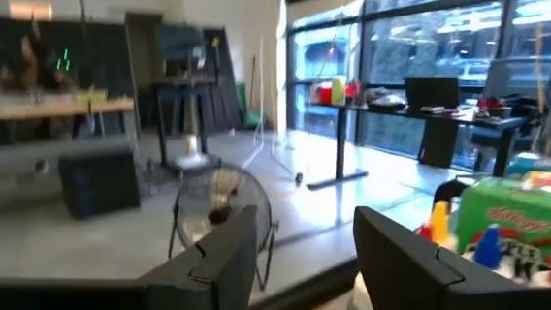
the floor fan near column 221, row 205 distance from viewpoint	1.60 m
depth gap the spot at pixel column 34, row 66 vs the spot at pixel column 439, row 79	1.06 m
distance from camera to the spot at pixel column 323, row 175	3.17 m
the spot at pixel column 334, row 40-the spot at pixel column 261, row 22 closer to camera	The spot at pixel column 334, row 40
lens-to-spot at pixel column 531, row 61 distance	2.49 m
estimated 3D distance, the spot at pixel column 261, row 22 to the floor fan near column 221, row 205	4.10 m
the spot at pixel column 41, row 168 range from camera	2.62 m
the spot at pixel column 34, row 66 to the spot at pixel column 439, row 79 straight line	3.58 m
